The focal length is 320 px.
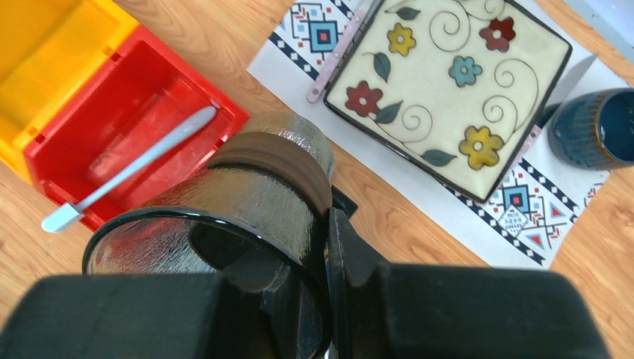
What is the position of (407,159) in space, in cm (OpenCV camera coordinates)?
(9.9, -1.9, 33.8)

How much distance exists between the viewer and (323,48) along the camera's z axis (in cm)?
34.9

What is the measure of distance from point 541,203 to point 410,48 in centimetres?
23.7

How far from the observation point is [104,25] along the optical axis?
1.096 ft

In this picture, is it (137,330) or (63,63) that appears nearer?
(137,330)

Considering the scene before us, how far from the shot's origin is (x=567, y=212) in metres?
0.375

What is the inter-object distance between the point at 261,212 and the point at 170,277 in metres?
0.063

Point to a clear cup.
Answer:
(262, 187)

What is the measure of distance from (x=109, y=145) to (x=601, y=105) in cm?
49.7

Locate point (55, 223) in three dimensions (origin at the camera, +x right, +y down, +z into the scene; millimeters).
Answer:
(-216, 38, 265)

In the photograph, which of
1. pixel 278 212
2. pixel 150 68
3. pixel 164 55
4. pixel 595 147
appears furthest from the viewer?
pixel 595 147

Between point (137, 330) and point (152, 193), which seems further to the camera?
point (152, 193)

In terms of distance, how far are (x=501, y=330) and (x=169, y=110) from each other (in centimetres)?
36.3

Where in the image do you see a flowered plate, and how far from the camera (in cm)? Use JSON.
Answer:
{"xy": [448, 82], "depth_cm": 35.3}

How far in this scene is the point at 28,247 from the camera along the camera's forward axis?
0.325 meters

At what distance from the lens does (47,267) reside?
32.7 cm

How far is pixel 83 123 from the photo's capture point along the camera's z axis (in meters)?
0.276

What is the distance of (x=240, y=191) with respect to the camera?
0.343 ft

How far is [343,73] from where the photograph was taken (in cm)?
33.4
